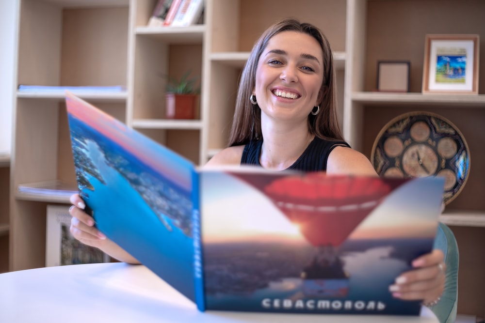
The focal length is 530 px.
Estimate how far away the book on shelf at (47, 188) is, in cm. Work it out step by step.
Edge pixels: (18, 186), (78, 191)
Real size ≈ 29.0 cm
Size in the image = √((78 - 18)² + (191 - 186)²) = 60 px
Distance from the camera = focal length × real size / size in the image = 530 × 29.0 / 60 = 256.2 cm
